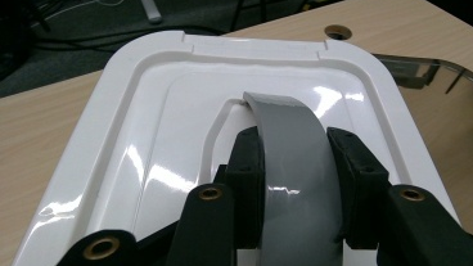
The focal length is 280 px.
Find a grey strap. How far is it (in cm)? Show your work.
Location: (289, 131)
Opposite edges: (266, 193), (338, 189)
Size in pixels = √((338 - 266)² + (193 - 189)²) = 72 px
Real size ≈ 2.2 cm
Depth = focal length · real size / size in pixels = 280 · 2.2 / 72 = 8.6 cm
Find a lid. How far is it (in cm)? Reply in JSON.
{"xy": [154, 118], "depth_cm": 15.8}
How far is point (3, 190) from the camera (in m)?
0.290
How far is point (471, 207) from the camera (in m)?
0.297
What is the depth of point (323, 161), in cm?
8.9
